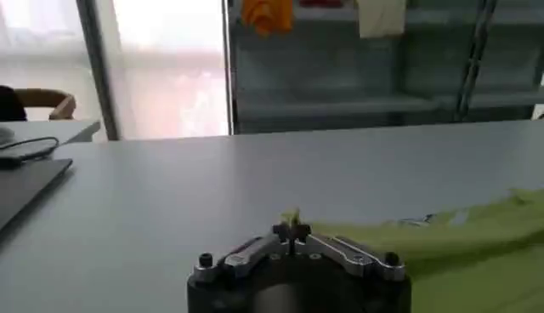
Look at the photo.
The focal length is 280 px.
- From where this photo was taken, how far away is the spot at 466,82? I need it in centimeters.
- 114.2 cm
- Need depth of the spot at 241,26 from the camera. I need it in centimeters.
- 133.6 cm
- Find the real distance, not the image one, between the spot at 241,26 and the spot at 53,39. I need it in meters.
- 1.002 m
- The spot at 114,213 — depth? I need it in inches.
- 12.6 in
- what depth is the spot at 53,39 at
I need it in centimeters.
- 144.9 cm
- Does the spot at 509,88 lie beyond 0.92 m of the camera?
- yes
